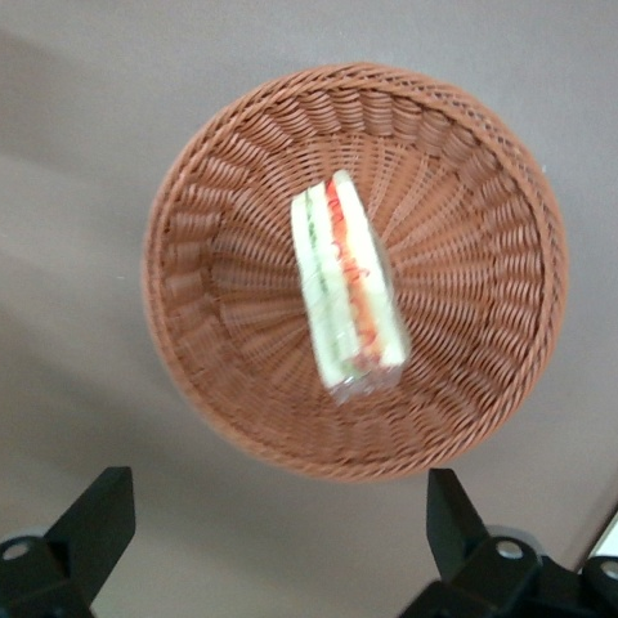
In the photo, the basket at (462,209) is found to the right of the gripper.
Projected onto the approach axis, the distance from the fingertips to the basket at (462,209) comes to 21.9 centimeters.
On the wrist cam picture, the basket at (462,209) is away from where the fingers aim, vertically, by 9.5 centimeters up.
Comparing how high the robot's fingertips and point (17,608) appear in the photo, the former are higher.
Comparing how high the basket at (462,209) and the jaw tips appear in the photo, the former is higher.
